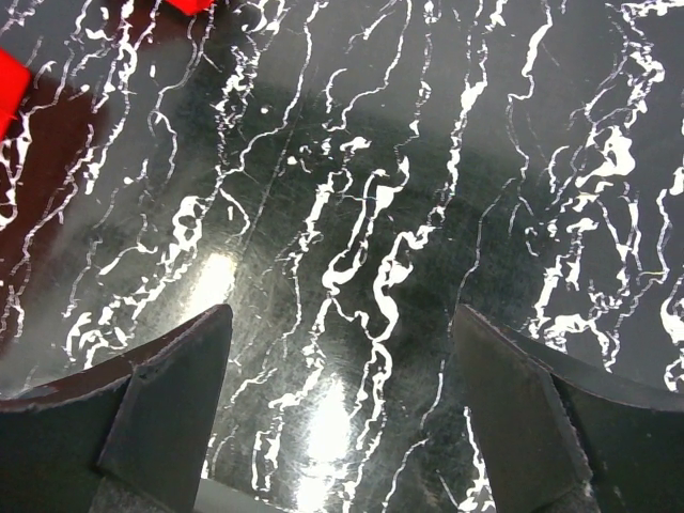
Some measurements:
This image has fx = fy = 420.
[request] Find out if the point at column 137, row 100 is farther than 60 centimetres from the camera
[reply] No
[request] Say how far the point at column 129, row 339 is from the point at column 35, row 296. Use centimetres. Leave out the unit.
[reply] 9
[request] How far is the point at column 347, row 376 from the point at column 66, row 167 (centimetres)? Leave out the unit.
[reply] 29
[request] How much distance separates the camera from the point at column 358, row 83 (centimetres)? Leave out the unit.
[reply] 34
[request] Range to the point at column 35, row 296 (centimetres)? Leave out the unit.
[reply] 34
